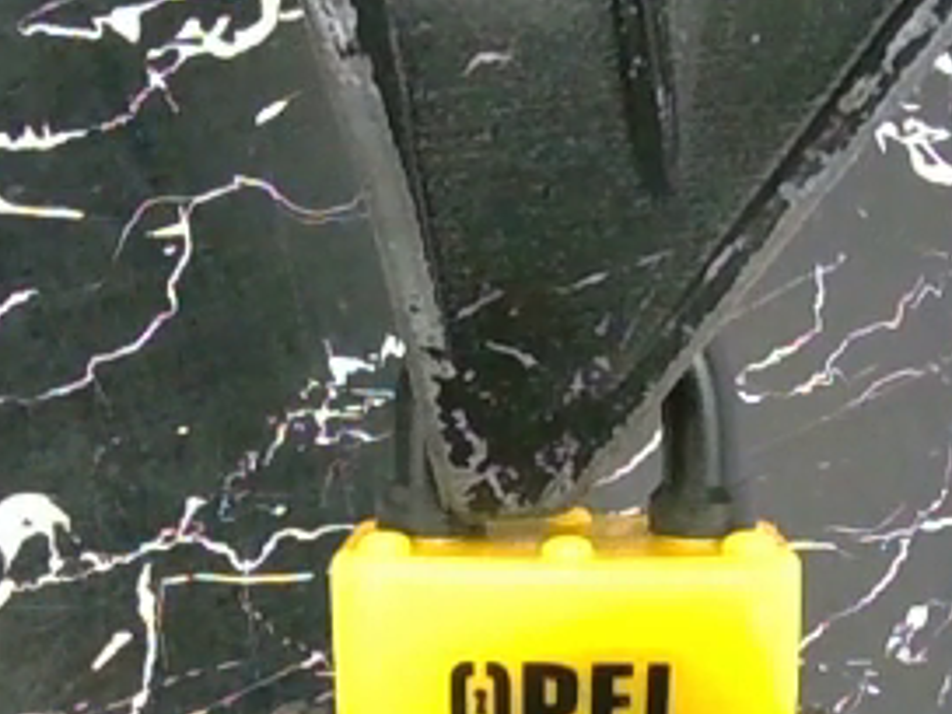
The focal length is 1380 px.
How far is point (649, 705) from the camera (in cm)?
12.7
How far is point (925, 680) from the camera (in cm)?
42.5
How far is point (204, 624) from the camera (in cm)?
32.8
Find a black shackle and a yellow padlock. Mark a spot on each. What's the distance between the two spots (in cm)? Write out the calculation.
Black shackle: at (698, 502), depth ≈ 13.0 cm
Yellow padlock: at (565, 691), depth ≈ 12.6 cm
Gap in the image plane ≈ 2.1 cm
Depth gap = 13.0 − 12.6 = 0.4 cm
Total distance = √(gap in the image plane² + depth gap²) = √(2.1² + 0.4²) = 2.1 cm
